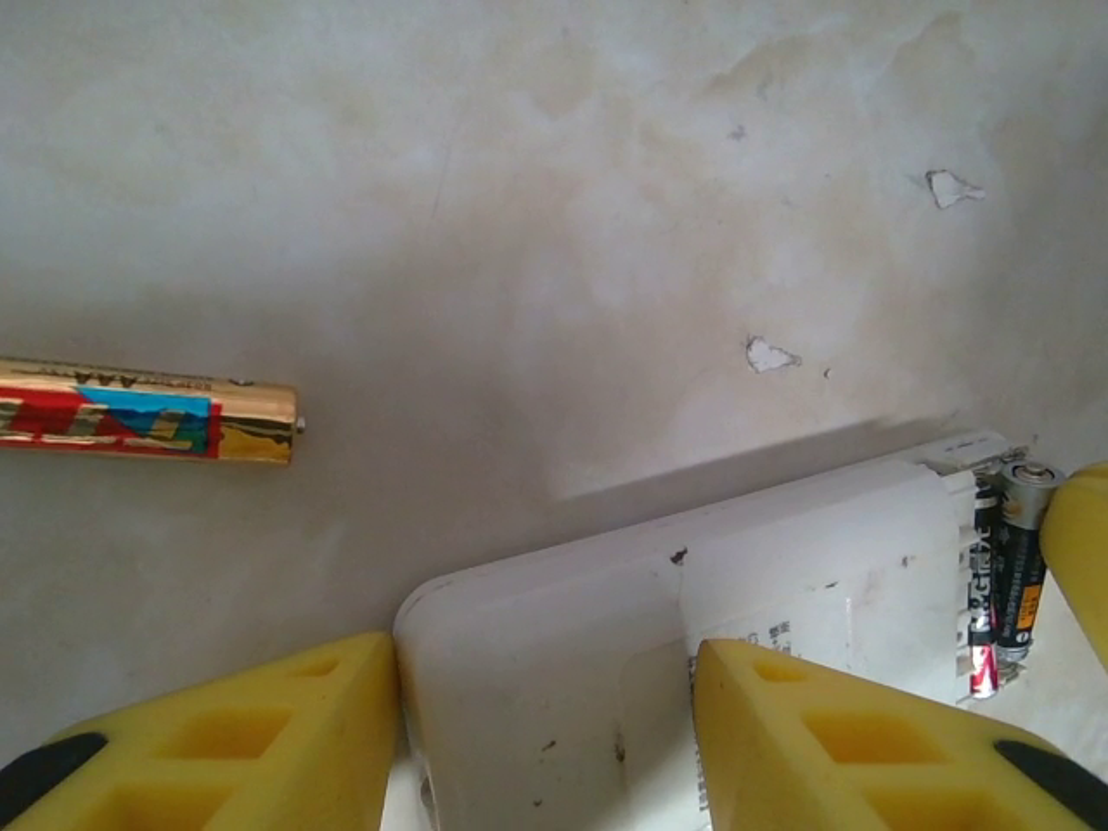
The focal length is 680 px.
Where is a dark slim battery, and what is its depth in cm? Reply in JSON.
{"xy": [1022, 554], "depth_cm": 12.3}
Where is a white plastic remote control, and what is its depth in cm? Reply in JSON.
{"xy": [580, 691], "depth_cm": 9.1}
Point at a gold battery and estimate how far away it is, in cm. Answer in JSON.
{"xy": [148, 421], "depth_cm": 7.3}
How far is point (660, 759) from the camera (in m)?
0.10
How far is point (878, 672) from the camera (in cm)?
11.2
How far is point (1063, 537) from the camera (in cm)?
11.6
